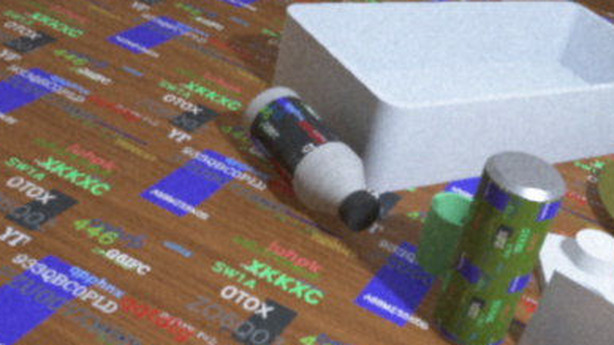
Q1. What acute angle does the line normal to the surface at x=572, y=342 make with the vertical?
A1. about 78 degrees

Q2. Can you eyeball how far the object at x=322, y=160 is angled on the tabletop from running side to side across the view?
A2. about 60 degrees

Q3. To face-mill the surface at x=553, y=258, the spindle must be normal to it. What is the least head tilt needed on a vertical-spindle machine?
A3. about 0 degrees

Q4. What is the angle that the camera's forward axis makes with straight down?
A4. about 58 degrees

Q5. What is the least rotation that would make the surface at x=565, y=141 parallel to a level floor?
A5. about 90 degrees

